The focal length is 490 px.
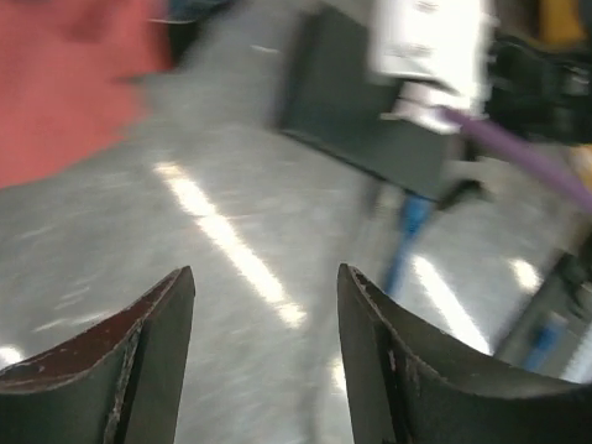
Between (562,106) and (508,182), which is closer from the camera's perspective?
(562,106)

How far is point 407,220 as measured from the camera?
42.6 centimetres

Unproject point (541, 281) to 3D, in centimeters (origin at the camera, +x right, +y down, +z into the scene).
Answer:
(27.2, 6.6, 55.0)

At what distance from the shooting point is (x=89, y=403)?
0.202 feet

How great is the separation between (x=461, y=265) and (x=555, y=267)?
0.16 m

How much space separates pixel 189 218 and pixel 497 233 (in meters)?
0.33

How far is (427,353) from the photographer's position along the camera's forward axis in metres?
0.09

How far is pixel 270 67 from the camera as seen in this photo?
35.6 cm

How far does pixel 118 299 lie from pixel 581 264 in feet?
1.69

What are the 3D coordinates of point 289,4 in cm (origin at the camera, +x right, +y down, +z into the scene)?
(-0.5, -16.4, 36.2)

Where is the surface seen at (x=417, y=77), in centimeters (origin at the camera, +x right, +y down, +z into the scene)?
(5.3, -6.4, 21.7)

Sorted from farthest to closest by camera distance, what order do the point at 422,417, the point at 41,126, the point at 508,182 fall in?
1. the point at 508,182
2. the point at 41,126
3. the point at 422,417

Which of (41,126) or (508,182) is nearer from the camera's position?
(41,126)

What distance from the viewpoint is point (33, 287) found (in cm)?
28.1

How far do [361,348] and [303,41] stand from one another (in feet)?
1.01

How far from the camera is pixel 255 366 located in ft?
1.19

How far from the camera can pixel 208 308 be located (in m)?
0.34

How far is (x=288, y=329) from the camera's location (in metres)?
0.38

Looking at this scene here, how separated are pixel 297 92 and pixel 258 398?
229 mm

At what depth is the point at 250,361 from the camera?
0.36 m

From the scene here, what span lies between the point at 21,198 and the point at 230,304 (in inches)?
6.10

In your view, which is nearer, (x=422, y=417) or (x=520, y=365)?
(x=422, y=417)

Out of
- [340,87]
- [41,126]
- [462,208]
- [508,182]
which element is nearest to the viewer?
[41,126]
